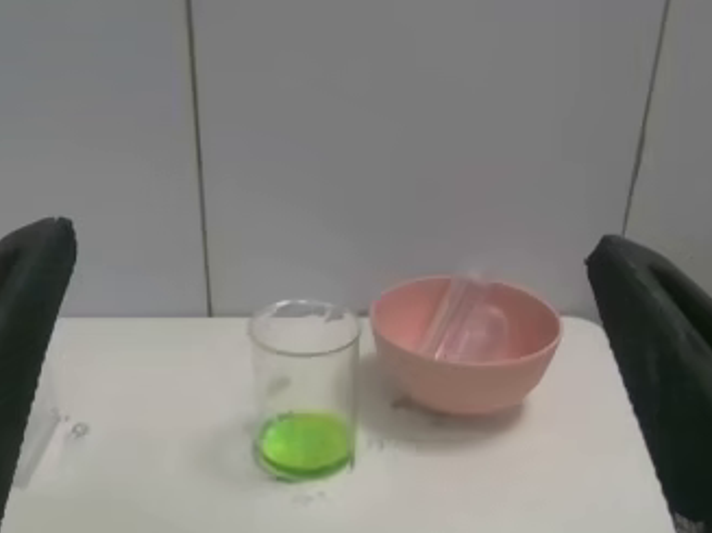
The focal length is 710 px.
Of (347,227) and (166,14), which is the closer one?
(166,14)

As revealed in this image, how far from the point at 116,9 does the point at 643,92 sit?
0.463 meters

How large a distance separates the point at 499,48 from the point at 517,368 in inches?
11.10

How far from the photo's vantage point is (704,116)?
66.0 cm

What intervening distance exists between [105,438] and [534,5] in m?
0.498

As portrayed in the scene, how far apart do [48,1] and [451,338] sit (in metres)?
0.455

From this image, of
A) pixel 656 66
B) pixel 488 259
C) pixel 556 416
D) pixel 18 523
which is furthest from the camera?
pixel 488 259

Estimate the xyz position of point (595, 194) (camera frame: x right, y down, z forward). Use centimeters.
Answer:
(22.0, -6.6, 69.0)

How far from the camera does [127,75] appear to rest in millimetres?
613

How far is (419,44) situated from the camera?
62.0 centimetres

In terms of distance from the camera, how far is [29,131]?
2.053ft

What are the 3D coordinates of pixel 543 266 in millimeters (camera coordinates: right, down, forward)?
(180, 1, 716)

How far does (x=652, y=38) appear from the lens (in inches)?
24.92

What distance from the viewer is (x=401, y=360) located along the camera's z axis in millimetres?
532

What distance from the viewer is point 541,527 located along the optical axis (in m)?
0.468

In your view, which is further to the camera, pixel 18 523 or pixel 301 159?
pixel 301 159

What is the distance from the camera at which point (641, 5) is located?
62.1 centimetres
